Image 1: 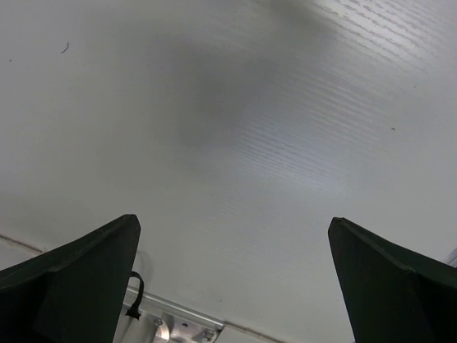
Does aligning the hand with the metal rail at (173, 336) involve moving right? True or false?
false
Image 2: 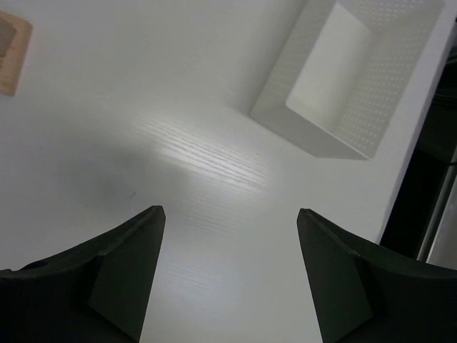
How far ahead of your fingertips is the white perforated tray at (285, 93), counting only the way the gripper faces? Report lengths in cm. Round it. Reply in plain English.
Counting only the direction the gripper points, the white perforated tray at (285, 93) is ahead of the jaw tips by 16 cm.
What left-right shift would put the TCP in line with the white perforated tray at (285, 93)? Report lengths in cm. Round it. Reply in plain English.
The lateral move that lines the hand up with the white perforated tray at (285, 93) is 6 cm right.
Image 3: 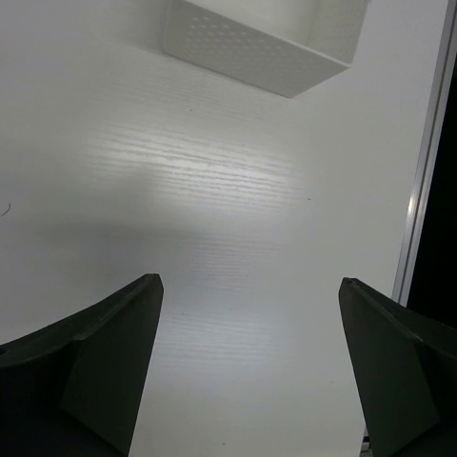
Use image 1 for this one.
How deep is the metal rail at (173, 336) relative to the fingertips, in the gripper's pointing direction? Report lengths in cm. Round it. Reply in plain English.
The gripper's remaining advance to be level with the metal rail at (173, 336) is 2 cm.
